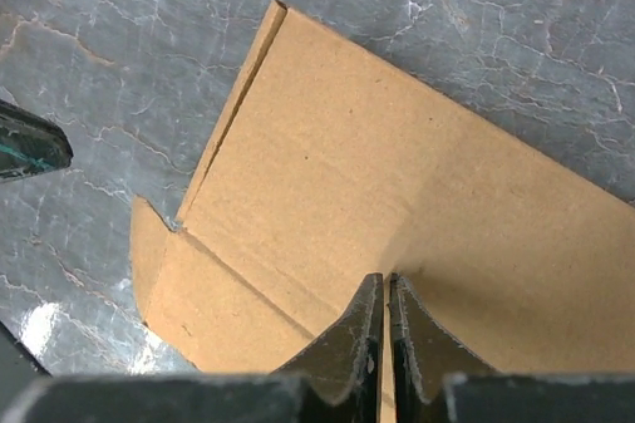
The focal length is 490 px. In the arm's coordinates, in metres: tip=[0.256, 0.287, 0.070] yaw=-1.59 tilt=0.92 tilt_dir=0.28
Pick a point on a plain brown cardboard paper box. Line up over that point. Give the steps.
Plain brown cardboard paper box: at (341, 171)
Going straight down, the gripper lands at: (435, 268)
Gap right in the image ≈ -0.017 m
Gap up in the image ≈ 0.036 m
Image right, in the arm's axes = (cos(yaw), sin(yaw)) = (cos(-1.59), sin(-1.59)) = (-0.019, -1.000)
Image up, in the arm's axes = (-sin(yaw), cos(yaw)) = (1.000, -0.019)
Move = gap right · image right + gap up · image up = -0.017 · (-0.019, -1.000) + 0.036 · (1.000, -0.019) = (0.036, 0.016) m
Target = tip + move = (0.256, 0.287) + (0.036, 0.016) = (0.292, 0.303) m
Distance to move = √(0.036² + 0.016²) = 0.039 m
Lined up before moving (within 0.02 m)? 0.039 ≥ 0.02, so no
